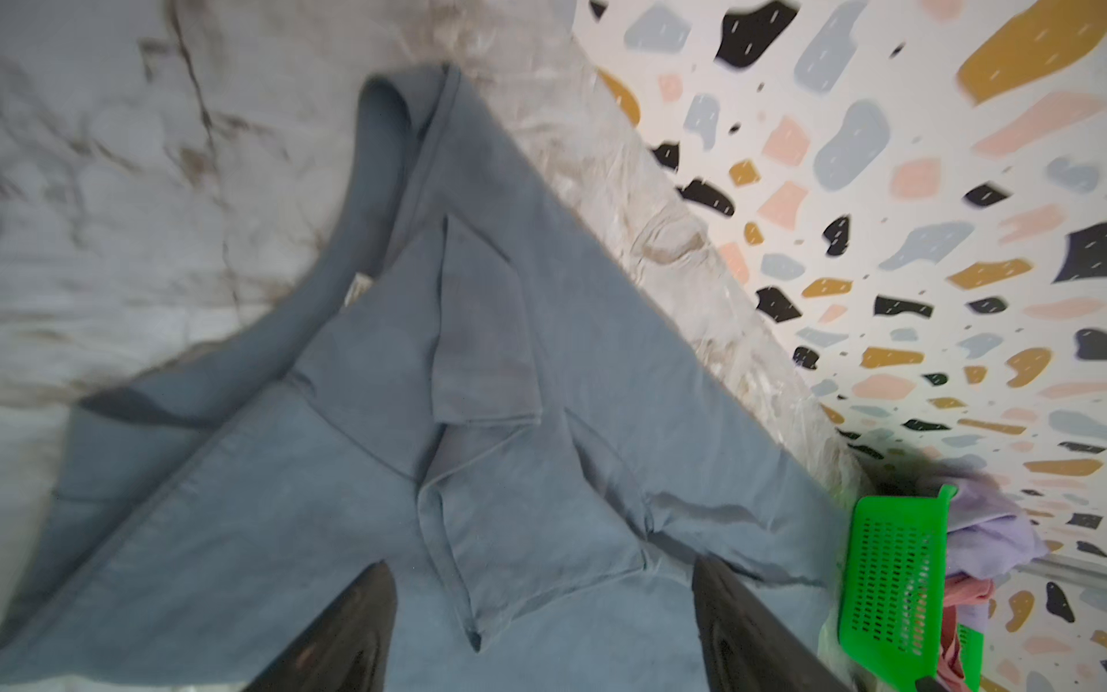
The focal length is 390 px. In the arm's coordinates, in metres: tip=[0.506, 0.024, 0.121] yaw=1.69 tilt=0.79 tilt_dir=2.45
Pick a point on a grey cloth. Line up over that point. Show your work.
Grey cloth: pixel (482, 428)
Going straight down, the gripper lands at: (403, 487)
Offset right in the image ≈ 0.040 m
Offset up in the image ≈ 0.022 m
Image right, in the arm's axes = (cos(yaw), sin(yaw)) = (cos(1.69), sin(1.69)) = (-0.119, 0.993)
Image up, in the arm's axes = (-sin(yaw), cos(yaw)) = (-0.993, -0.119)
Move = offset right × image right + offset up × image up = 0.040 × (-0.119, 0.993) + 0.022 × (-0.993, -0.119) = (-0.027, 0.037) m
New position = tip + move = (0.506, 0.024) + (-0.027, 0.037) = (0.479, 0.061) m
Length of the move = √((-0.027)² + 0.037²) = 0.046 m
Lined up to begin with (within 0.02 m)? 0.046 ≥ 0.02, so no
